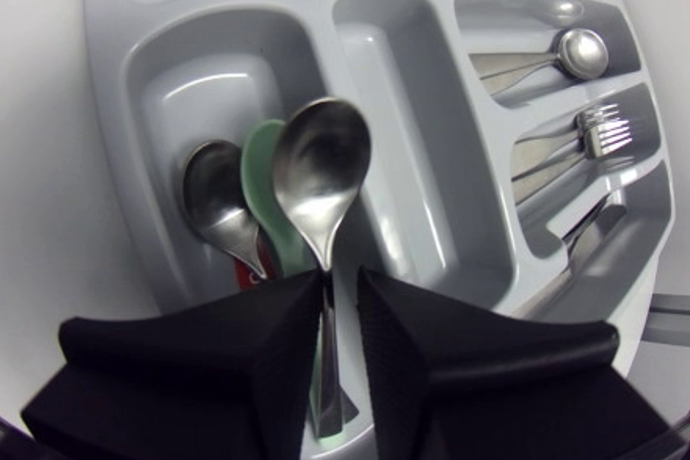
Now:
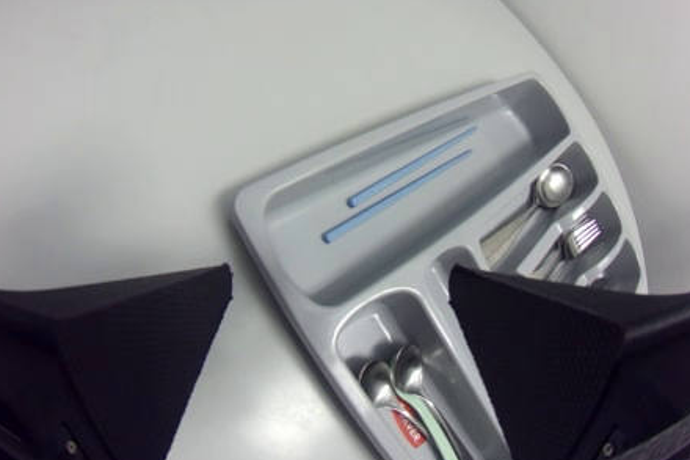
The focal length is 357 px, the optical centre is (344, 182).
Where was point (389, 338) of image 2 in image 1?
[263, 125]
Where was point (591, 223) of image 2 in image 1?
[623, 124]
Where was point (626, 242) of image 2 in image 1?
[662, 164]
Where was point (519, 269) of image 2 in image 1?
[521, 113]
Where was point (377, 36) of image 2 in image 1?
out of view
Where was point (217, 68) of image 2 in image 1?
out of view
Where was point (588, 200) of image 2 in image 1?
[625, 80]
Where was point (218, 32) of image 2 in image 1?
out of view
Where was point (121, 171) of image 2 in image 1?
out of view
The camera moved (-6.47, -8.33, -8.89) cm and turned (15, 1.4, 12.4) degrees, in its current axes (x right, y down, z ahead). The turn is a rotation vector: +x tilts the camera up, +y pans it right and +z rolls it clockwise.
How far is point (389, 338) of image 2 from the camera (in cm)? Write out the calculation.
In image 1: (263, 125)
Lens distortion: too large to triangulate
Depth ≈ 22.1 cm
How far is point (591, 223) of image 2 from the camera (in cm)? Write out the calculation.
In image 1: (623, 124)
Lens distortion: too large to triangulate
Depth ≈ 33.9 cm
